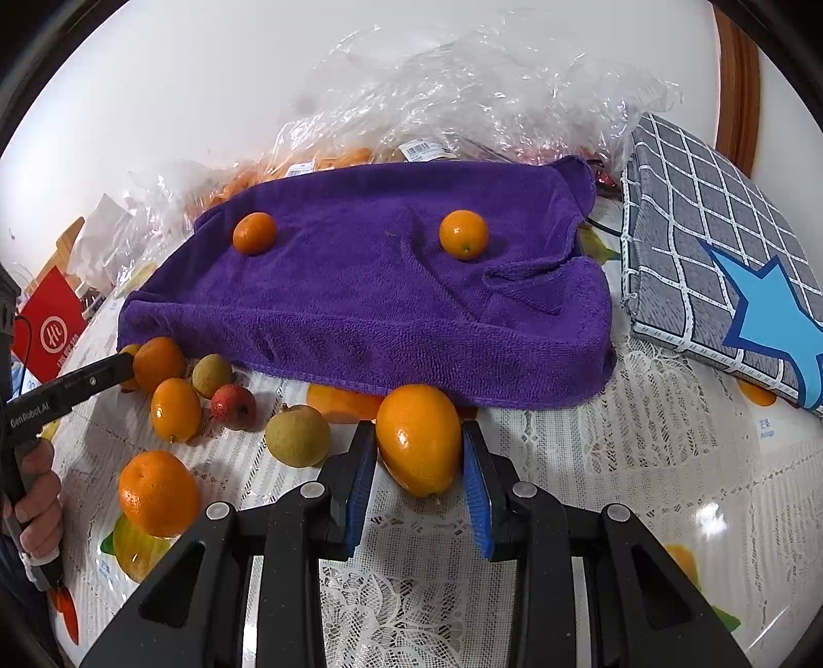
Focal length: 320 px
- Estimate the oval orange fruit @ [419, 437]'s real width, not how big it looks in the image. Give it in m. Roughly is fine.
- Around 0.03 m
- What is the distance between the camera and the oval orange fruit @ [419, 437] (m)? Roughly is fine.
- Around 0.10 m
